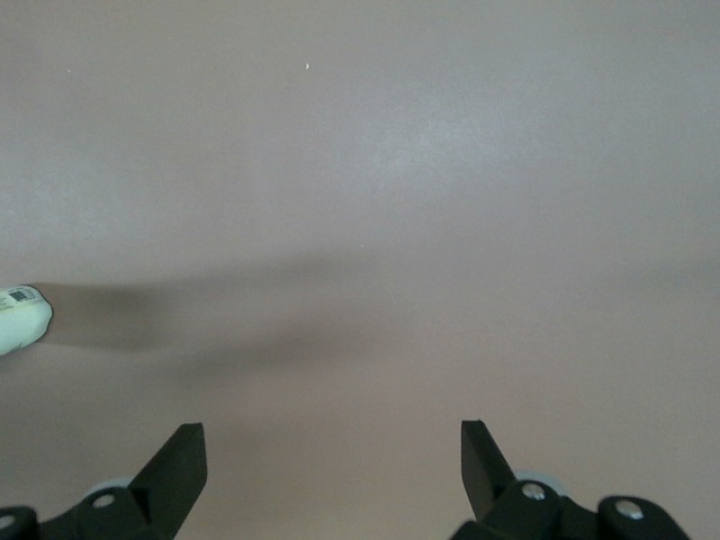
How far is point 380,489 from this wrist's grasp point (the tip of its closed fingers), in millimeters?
463

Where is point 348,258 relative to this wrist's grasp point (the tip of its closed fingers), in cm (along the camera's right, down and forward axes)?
(-0.6, -7.6, 35.2)

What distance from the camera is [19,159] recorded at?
1.615 feet

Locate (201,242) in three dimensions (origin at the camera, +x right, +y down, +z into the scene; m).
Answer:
(-0.189, -0.034, 0.510)

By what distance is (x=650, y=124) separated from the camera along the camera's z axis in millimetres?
495

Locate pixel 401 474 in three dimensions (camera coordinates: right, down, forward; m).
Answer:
(0.050, 0.263, 0.563)

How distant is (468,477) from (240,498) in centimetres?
52.3

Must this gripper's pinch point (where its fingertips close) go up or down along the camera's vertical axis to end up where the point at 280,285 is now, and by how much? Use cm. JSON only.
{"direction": "up", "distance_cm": 4.4}

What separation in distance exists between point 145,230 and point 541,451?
565 mm

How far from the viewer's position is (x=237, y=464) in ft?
1.827

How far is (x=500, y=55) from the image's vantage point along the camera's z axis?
1.578 ft

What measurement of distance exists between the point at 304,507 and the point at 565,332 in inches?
15.91

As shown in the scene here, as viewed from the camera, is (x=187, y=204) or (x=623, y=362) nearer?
(x=187, y=204)

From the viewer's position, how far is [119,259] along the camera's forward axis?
51.2cm

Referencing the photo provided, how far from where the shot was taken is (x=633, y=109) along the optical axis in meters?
0.492

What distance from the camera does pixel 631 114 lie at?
493 millimetres

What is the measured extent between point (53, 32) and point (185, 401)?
17.50 inches

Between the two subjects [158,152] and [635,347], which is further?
[635,347]

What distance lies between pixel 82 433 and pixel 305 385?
292 mm

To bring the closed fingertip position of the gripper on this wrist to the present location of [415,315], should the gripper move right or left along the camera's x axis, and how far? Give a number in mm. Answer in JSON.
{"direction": "right", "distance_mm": 75}

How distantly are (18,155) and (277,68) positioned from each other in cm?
31.2

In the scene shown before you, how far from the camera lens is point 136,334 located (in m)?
0.527

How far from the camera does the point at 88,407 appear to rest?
542mm

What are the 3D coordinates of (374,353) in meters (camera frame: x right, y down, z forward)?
(0.014, 0.101, 0.536)
